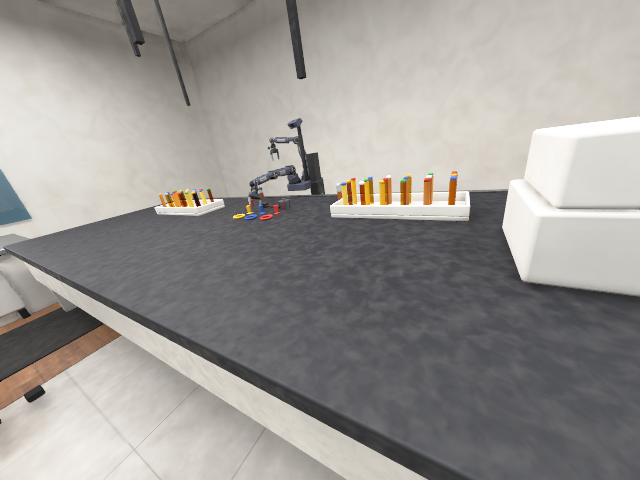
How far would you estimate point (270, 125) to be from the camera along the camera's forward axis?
5099mm

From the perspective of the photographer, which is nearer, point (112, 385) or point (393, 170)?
point (112, 385)

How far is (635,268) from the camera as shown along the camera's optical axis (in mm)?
604

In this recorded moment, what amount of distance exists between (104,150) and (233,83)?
2.89m

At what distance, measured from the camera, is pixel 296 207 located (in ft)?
7.07

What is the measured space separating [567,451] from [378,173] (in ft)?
14.33

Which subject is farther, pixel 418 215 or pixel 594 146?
pixel 418 215

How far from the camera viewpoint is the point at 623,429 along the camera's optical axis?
0.38m

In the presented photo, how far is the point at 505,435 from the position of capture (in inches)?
15.60

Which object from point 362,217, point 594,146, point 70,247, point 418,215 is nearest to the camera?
point 594,146

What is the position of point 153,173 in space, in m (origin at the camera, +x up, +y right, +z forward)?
(1.438, -3.601, 4.999)

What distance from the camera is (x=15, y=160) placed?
3437 mm

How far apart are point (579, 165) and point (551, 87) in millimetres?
3662

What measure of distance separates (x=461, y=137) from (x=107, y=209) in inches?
249.47

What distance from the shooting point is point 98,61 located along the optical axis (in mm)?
4128

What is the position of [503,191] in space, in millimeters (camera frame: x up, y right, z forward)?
(353, 1336, 1684)

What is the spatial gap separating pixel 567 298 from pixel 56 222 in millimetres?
6009

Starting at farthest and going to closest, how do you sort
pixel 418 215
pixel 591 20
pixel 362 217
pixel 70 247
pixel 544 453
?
1. pixel 591 20
2. pixel 70 247
3. pixel 362 217
4. pixel 418 215
5. pixel 544 453

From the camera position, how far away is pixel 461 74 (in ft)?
10.72

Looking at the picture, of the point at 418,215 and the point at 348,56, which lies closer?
the point at 418,215

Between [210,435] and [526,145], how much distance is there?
466.0 centimetres

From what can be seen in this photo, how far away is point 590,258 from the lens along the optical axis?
0.64 metres

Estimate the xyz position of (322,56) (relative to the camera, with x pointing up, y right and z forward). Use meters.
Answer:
(3.212, 0.044, 4.047)
